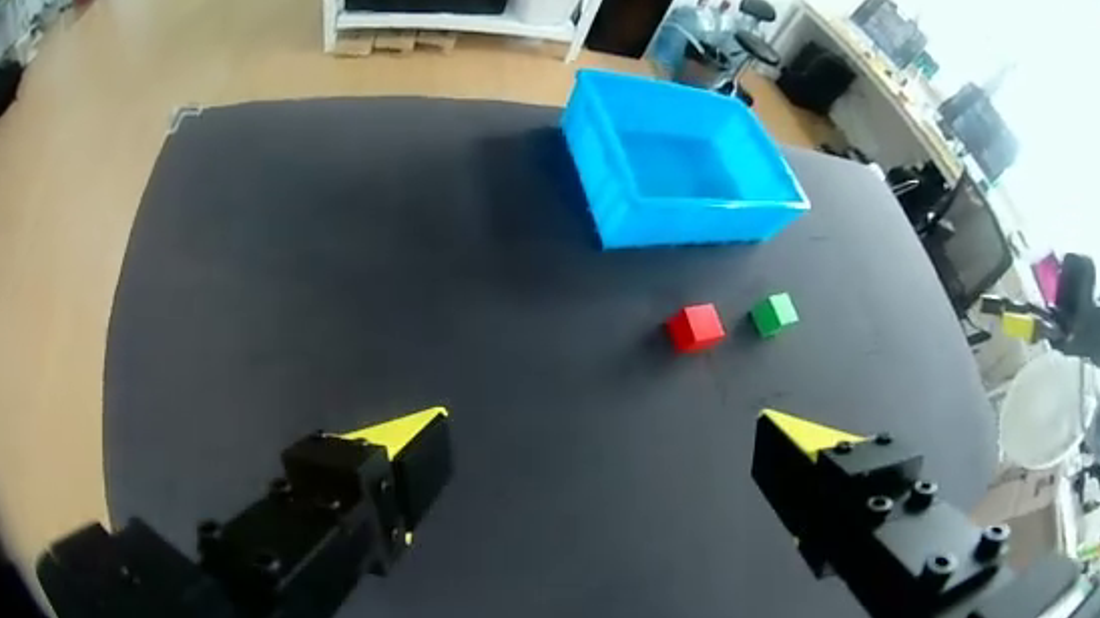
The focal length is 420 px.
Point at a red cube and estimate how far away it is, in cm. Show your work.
Pixel: (695, 328)
Edges: (672, 336), (719, 320)
Size in pixels = √((719 − 672)² + (336 − 320)²) = 50 px
True size ≈ 4.0 cm
Distance = focal length × true size ÷ size in pixels = 420 × 4.0 ÷ 50 = 33.6 cm
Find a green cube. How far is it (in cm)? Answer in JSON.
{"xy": [775, 312], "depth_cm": 36.4}
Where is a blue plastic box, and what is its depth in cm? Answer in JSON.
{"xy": [677, 163], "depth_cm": 46.2}
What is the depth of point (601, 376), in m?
0.295
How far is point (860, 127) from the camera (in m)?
2.560
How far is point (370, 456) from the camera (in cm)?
6.8
